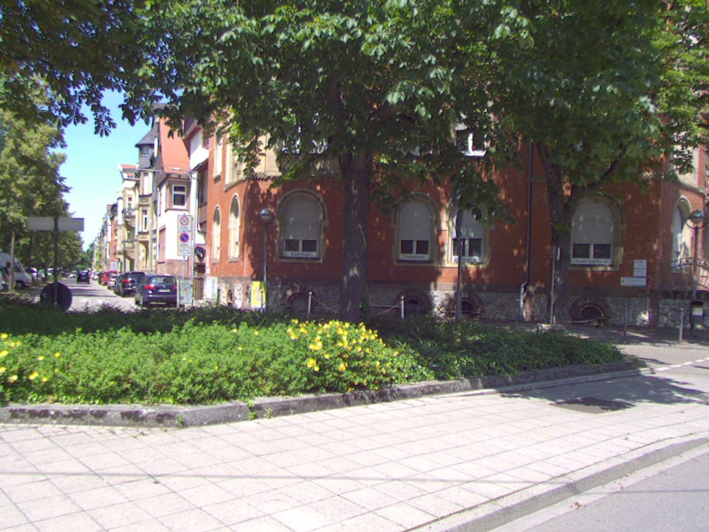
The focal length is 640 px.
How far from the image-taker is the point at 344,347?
6970 mm

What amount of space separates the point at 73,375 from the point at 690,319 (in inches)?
891

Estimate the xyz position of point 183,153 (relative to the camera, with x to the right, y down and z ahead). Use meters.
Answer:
(-13.79, -8.73, 50.52)

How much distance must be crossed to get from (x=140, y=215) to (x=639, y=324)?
157 ft

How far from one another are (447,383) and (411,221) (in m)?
17.8

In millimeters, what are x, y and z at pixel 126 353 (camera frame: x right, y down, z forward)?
(-2199, 814, 5943)

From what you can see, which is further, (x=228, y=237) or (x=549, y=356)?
(x=228, y=237)

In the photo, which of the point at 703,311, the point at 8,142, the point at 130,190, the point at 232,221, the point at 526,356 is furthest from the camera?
the point at 130,190

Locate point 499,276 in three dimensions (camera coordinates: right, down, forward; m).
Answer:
(5.47, 0.39, 24.98)

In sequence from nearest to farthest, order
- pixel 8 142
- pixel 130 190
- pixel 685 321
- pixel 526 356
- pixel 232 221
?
1. pixel 526 356
2. pixel 685 321
3. pixel 232 221
4. pixel 8 142
5. pixel 130 190

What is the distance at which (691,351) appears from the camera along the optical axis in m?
16.2

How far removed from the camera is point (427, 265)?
25256 mm

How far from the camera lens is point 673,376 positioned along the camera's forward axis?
11989 mm

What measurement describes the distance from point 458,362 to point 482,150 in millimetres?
3567

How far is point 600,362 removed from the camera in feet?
37.8

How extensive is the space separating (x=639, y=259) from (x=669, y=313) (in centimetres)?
204

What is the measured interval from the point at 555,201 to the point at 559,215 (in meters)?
4.05

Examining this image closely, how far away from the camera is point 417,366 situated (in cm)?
822

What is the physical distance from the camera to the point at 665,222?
23722mm

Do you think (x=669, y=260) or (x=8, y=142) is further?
(x=8, y=142)

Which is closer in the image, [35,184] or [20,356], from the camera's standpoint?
[20,356]

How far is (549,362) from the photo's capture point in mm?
10344

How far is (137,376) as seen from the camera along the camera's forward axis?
18.3 feet
